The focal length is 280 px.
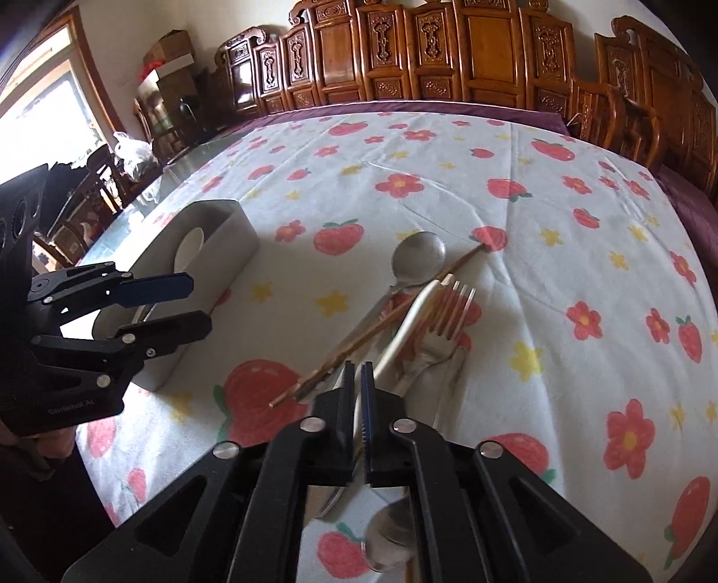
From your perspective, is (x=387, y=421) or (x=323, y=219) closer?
(x=387, y=421)

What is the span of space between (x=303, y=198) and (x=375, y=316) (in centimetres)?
20.3

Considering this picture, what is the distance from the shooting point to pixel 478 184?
10.76 inches

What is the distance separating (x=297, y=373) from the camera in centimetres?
18.5

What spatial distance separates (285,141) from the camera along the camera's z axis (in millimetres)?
501

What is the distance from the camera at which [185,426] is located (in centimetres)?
17.3

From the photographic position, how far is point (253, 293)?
24.0 cm

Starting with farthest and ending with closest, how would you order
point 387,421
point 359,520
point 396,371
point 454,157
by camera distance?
point 454,157 > point 396,371 > point 359,520 > point 387,421

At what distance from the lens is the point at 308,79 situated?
41.62 inches

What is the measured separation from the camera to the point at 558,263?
190 mm

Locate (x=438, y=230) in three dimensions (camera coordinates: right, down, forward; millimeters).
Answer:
(74, -66, 239)

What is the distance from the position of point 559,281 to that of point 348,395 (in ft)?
0.637

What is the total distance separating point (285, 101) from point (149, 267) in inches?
56.48

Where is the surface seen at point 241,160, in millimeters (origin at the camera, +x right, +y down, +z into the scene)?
(-246, -302, 496)

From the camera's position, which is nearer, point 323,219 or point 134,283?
point 134,283

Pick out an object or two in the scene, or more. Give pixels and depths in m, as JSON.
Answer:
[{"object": "brown chopstick", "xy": [383, 323], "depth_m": 0.192}, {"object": "metal fork", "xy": [442, 323], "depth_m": 0.181}]

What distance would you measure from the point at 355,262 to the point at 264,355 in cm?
10.8

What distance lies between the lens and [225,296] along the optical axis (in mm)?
248
